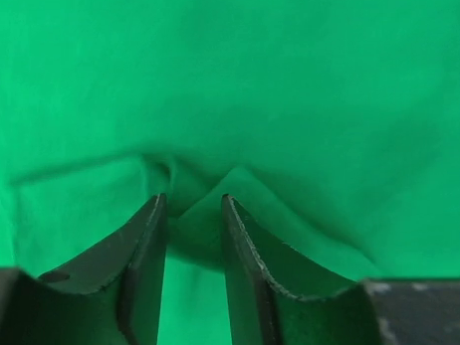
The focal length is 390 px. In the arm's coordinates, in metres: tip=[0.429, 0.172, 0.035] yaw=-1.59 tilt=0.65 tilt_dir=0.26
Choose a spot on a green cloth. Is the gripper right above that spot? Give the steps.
Green cloth: at (74, 67)
Where the gripper would land: (199, 193)
Offset right in the image ≈ -0.051 m
Offset up in the image ≈ 0.051 m
Image right, in the arm's axes = (cos(yaw), sin(yaw)) = (cos(-1.59), sin(-1.59)) = (-0.019, -1.000)
Image up, in the arm's axes = (-sin(yaw), cos(yaw)) = (1.000, -0.019)
Move = offset right × image right + offset up × image up = -0.051 × (-0.019, -1.000) + 0.051 × (1.000, -0.019) = (0.052, 0.050) m
Target = tip + move = (0.429, 0.172) + (0.052, 0.050) = (0.481, 0.222) m
Length of the move = √(0.052² + 0.050²) = 0.072 m
Lined up (within 0.02 m)? 0.072 ≥ 0.02, so no
